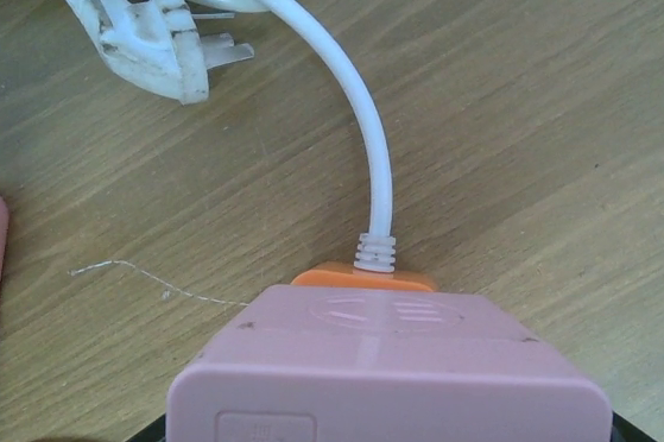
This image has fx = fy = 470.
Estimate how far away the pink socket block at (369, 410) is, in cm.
6.8
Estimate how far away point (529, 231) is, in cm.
16.4
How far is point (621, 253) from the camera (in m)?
0.161
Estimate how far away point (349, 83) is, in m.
0.149
